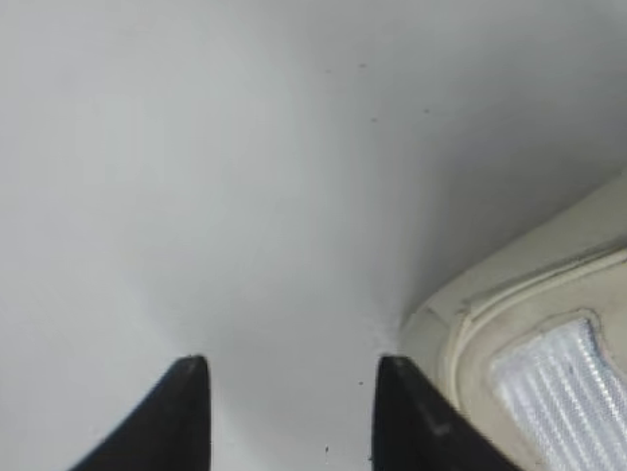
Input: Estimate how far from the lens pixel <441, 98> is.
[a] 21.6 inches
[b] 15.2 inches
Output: b
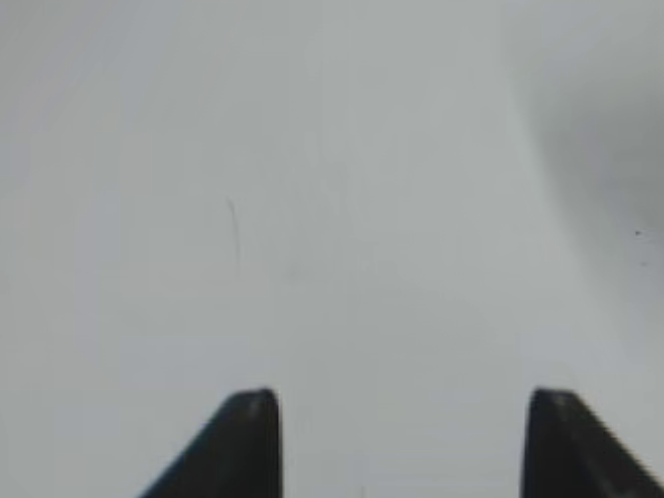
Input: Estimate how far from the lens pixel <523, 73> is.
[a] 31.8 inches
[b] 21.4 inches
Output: b
